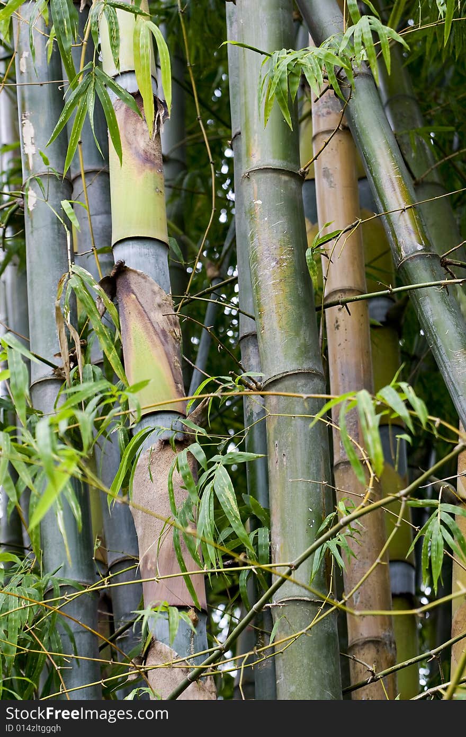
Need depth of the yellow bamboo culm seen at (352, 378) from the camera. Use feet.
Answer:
about 9.5 feet
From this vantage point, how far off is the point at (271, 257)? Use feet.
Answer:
about 8.3 feet
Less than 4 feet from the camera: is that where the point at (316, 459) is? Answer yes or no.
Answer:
no
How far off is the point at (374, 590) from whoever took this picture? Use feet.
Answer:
about 9.1 feet
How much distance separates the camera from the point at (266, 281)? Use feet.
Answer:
about 8.3 feet
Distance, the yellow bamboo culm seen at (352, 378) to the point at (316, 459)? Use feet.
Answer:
about 1.6 feet
